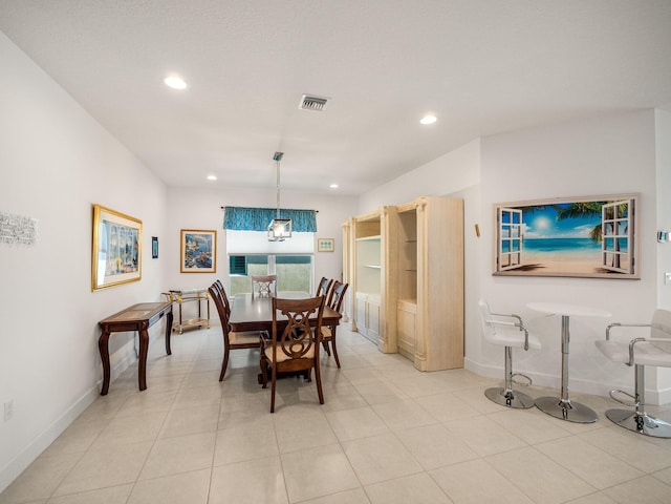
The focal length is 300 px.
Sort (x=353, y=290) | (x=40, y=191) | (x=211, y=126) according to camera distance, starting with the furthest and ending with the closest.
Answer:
(x=353, y=290)
(x=211, y=126)
(x=40, y=191)

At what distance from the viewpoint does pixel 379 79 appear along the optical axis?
2.21 meters

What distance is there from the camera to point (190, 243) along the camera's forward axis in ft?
18.3

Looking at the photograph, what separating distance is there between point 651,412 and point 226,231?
6.10m

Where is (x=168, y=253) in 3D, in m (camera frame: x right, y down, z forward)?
(-3.06, 0.03, 5.45)

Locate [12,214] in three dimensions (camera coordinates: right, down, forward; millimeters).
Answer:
(-1975, -227, 1816)

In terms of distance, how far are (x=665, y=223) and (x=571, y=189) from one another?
2.58 feet

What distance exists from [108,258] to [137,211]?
1.13m

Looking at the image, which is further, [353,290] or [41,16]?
[353,290]

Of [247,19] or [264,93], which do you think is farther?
[264,93]

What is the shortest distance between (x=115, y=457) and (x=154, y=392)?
100cm

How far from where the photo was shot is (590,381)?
115 inches

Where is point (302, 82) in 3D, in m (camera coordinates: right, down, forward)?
(-0.25, -1.28, 2.25)

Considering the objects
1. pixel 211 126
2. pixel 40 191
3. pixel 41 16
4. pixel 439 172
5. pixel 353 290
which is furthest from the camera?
pixel 353 290

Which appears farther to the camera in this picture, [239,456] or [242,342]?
[242,342]

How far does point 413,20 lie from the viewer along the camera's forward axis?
5.42 feet

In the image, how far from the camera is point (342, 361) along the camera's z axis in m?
3.79

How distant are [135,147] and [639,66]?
4.78m

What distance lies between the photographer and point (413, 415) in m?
2.53

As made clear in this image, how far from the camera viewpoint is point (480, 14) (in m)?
1.61

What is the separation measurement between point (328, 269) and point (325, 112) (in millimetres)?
4042

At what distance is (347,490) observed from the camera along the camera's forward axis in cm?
171

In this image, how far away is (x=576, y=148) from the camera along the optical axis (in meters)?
2.94
